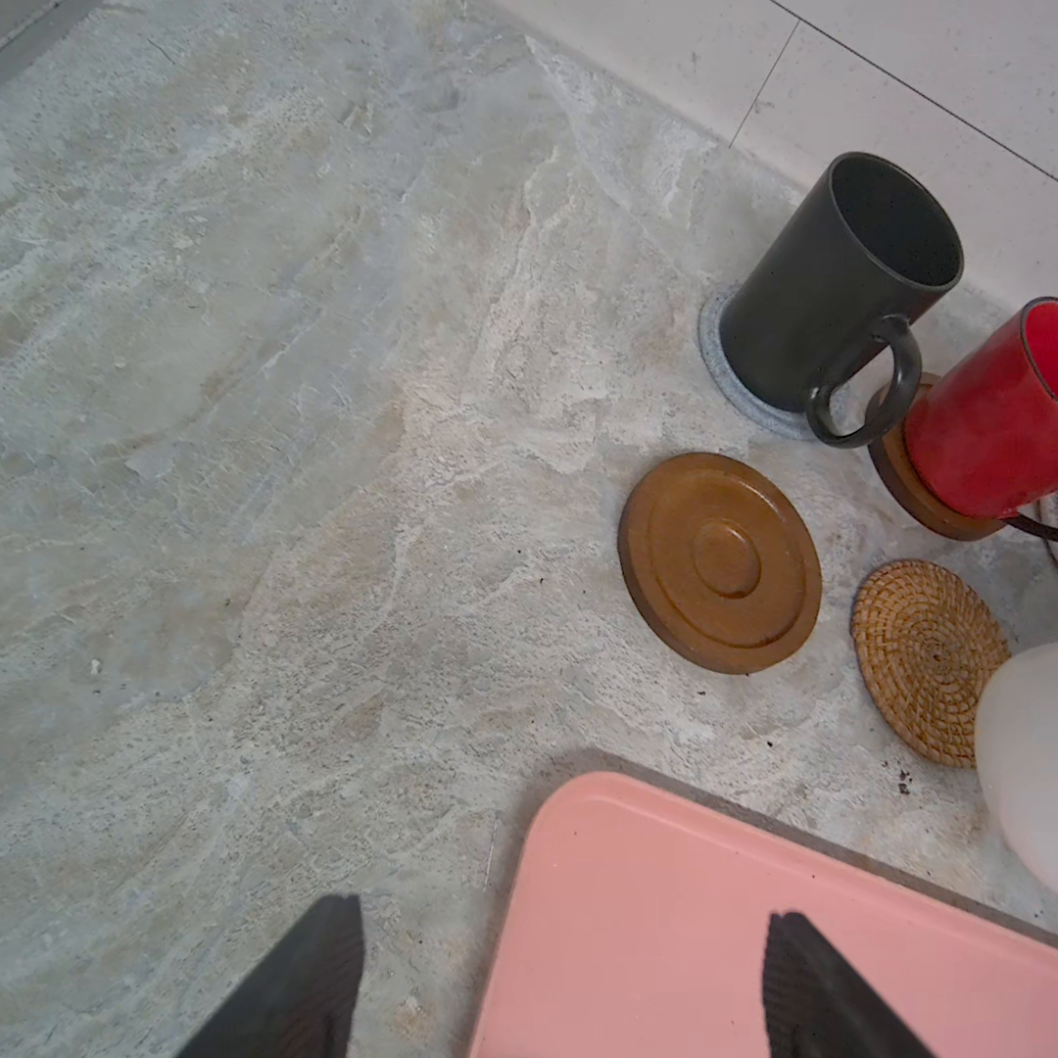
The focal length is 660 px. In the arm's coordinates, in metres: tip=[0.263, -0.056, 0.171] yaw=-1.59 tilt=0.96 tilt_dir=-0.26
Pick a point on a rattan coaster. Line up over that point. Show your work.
Rattan coaster: pixel (929, 639)
Spot straight below the gripper: (401, 912)
Error right in the image ≈ 0.272 m
Error up in the image ≈ 0.120 m
Image right, in the arm's axes = (cos(yaw), sin(yaw)) = (cos(-1.59), sin(-1.59)) = (-0.019, -1.000)
Image up, in the arm's axes = (-sin(yaw), cos(yaw)) = (1.000, -0.019)
Move = error right * image right + error up * image up = 0.272 * (-0.019, -1.000) + 0.120 * (1.000, -0.019) = (0.115, -0.274) m
Target = tip + move = (0.263, -0.056) + (0.115, -0.274) = (0.378, -0.330) m
Length of the move = sqrt(0.115^2 + (-0.274)^2) = 0.297 m
Lined up before the move (within 0.02 m)? 0.297 >= 0.02, so no
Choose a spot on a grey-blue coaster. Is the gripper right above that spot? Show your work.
Grey-blue coaster: pixel (772, 418)
Spot straight below the gripper: (401, 912)
Error right in the image ≈ 0.189 m
Error up in the image ≈ 0.238 m
Image right, in the arm's axes = (cos(yaw), sin(yaw)) = (cos(-1.59), sin(-1.59)) = (-0.019, -1.000)
Image up, in the arm's axes = (-sin(yaw), cos(yaw)) = (1.000, -0.019)
Move = error right * image right + error up * image up = 0.189 * (-0.019, -1.000) + 0.238 * (1.000, -0.019) = (0.234, -0.194) m
Target = tip + move = (0.263, -0.056) + (0.234, -0.194) = (0.497, -0.250) m
Length of the move = sqrt(0.234^2 + (-0.194)^2) = 0.304 m
Lined up (within 0.02 m)? 0.304 >= 0.02, so no
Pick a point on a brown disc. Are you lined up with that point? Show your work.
Brown disc: pixel (720, 565)
Spot straight below the gripper: (401, 912)
Error right in the image ≈ 0.143 m
Error up in the image ≈ 0.143 m
Image right, in the arm's axes = (cos(yaw), sin(yaw)) = (cos(-1.59), sin(-1.59)) = (-0.019, -1.000)
Image up, in the arm's axes = (-sin(yaw), cos(yaw)) = (1.000, -0.019)
Move = error right * image right + error up * image up = 0.143 * (-0.019, -1.000) + 0.143 * (1.000, -0.019) = (0.140, -0.146) m
Target = tip + move = (0.263, -0.056) + (0.140, -0.146) = (0.403, -0.202) m
Length of the move = sqrt(0.140^2 + (-0.146)^2) = 0.202 m
Lined up (within 0.02 m)? 0.202 >= 0.02, so no
